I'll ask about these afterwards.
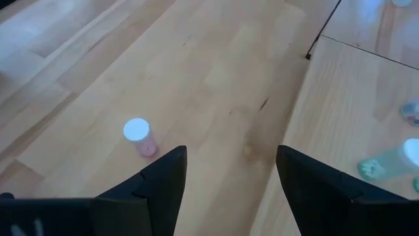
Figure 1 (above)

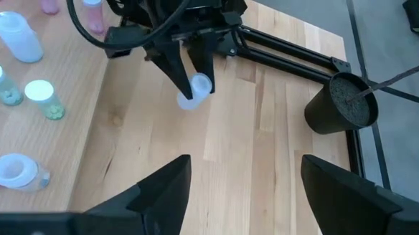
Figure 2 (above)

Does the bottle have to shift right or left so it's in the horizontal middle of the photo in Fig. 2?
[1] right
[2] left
[1]
